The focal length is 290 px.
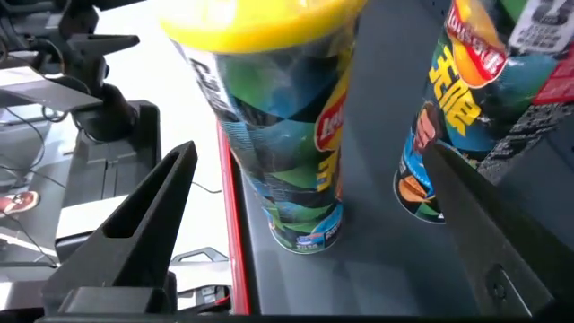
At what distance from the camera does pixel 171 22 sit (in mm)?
79

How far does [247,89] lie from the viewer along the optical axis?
91 millimetres

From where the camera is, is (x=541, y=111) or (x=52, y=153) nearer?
(x=541, y=111)

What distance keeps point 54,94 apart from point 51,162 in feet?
4.71

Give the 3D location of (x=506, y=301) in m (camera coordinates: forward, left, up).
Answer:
(0.074, -0.056, -0.036)

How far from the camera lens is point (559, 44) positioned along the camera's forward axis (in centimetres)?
10.0

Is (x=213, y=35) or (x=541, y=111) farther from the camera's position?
(x=541, y=111)

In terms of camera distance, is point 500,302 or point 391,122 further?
point 391,122

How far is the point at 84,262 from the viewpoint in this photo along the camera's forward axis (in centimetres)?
7.0

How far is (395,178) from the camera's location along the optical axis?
26.2 centimetres

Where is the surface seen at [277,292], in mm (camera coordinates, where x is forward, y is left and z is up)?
(238, 7, -106)

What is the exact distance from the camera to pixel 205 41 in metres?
0.08

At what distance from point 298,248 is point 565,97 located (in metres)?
0.19

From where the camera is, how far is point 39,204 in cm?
140.3

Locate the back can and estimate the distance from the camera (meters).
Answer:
(457, 117), 0.151 meters

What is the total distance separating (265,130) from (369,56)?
310 mm

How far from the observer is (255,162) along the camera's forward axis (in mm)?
132

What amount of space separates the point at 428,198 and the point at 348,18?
17.9 centimetres
